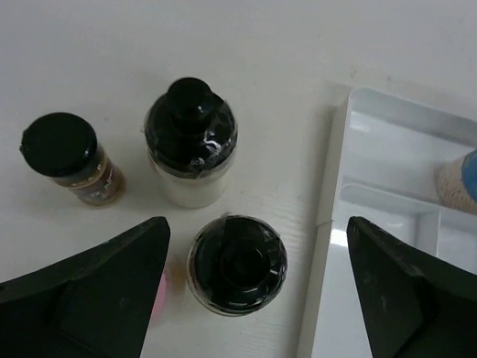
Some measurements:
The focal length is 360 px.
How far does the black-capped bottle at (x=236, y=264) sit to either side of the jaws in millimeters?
From here, 11 millimeters left.
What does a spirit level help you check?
Whether a surface is level
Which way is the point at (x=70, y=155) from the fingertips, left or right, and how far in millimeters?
That's 111 millimeters left.
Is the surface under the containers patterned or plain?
Plain, with no obvious pattern
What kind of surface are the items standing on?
A plain, pale flat surface
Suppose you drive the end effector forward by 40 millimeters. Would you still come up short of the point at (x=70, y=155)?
Yes.
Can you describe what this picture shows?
Seen from above, a few black-topped containers stand beside a white divided tray holding a blue-topped item, with dark gripper fingers reaching in from the bottom.
